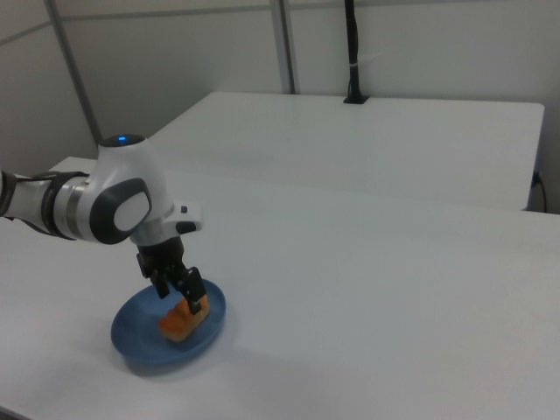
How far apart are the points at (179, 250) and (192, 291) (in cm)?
7.5
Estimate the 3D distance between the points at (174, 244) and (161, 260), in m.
0.034
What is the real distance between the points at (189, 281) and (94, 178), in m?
0.247
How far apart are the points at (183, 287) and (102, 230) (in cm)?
23.2
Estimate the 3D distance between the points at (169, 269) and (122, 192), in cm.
21.5
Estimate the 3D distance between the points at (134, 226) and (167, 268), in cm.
16.8
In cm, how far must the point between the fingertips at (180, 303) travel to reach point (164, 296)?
4.3
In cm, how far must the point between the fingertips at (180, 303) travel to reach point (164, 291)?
4.4
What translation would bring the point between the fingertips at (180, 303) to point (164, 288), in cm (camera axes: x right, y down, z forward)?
-3.5, -2.6, 1.6
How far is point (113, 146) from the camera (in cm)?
79.2
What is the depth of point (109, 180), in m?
0.771
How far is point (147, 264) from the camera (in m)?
0.917
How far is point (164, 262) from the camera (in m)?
0.909
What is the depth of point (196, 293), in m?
0.938
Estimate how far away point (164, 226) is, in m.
0.867
